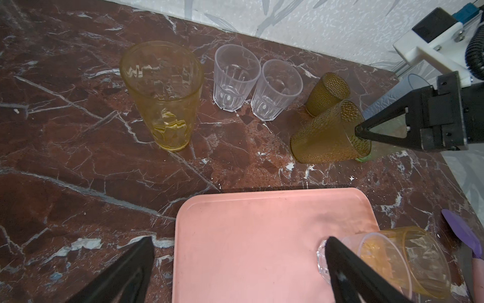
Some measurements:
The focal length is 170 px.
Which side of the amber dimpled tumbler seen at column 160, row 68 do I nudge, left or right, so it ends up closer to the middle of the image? Left
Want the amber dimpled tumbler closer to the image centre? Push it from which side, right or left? Left
